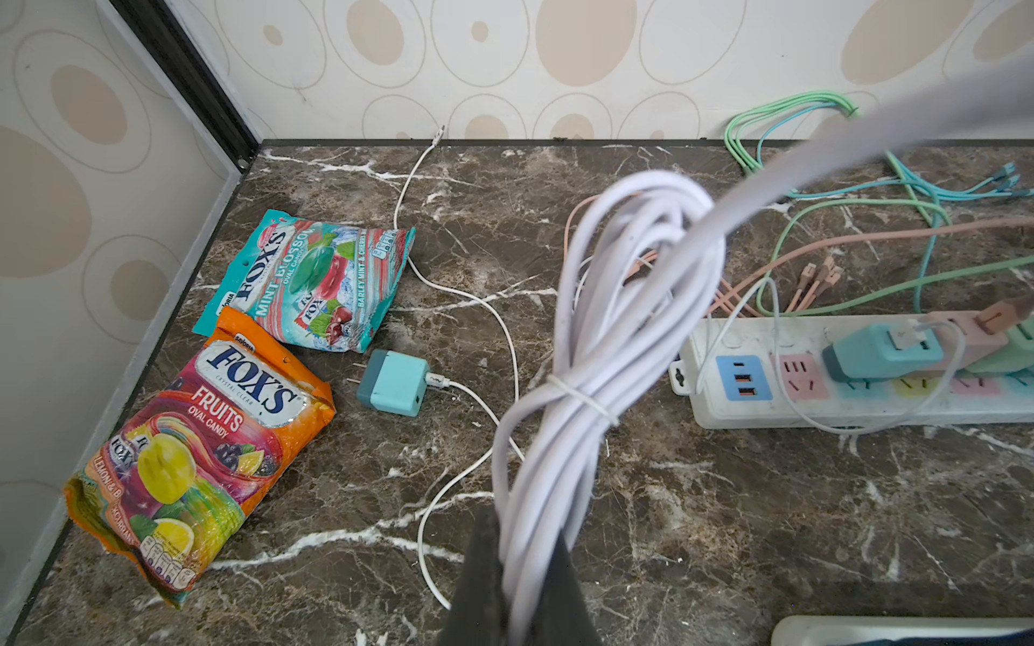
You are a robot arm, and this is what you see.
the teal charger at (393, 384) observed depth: 276 mm
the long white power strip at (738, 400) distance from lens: 264 mm
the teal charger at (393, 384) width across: 49 mm
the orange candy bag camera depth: 243 mm
